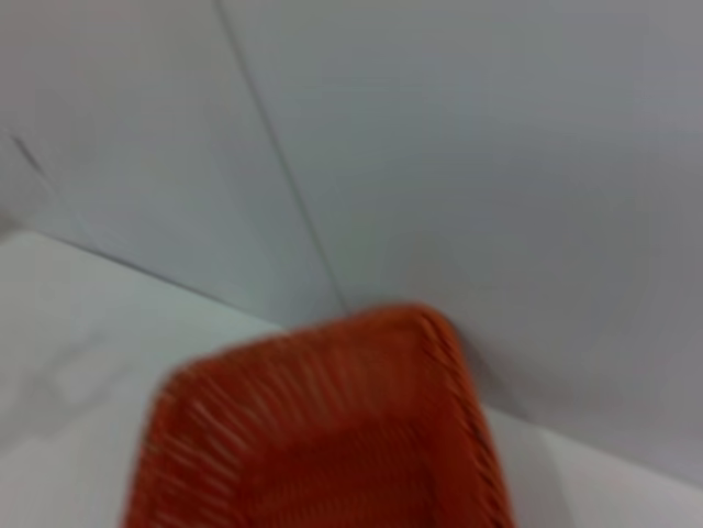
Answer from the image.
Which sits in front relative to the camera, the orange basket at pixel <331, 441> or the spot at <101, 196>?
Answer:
the orange basket at pixel <331, 441>
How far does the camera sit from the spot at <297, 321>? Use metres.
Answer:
Around 0.601m.
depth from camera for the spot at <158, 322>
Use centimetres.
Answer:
Somewhere near 70.0cm.
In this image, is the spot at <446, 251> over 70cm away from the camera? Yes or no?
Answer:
No
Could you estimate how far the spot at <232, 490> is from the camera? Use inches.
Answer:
19.7in.
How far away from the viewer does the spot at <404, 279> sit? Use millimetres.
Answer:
Its depth is about 440mm.
